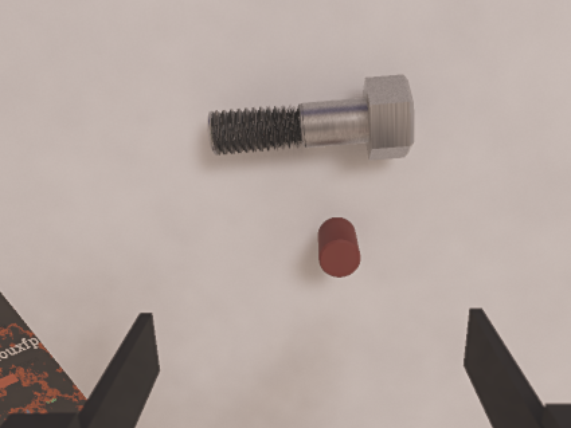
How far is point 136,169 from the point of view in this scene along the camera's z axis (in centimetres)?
25.7

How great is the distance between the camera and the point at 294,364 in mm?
293

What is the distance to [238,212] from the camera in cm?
26.2

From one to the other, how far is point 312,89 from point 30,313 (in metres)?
0.190

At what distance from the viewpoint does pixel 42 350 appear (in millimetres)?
1406

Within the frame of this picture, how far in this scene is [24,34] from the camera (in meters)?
0.238

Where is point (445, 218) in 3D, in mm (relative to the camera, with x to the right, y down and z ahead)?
(80, 2, 258)

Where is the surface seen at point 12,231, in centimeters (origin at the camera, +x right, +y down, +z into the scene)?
(-13.5, 0.9, 27.1)

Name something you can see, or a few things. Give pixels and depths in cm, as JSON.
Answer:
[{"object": "cylinder", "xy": [337, 247], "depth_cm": 23.4}, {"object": "bolt", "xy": [324, 122], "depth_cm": 22.0}]

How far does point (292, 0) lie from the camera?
0.227m

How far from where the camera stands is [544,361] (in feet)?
0.939

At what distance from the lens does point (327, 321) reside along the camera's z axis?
28.2cm
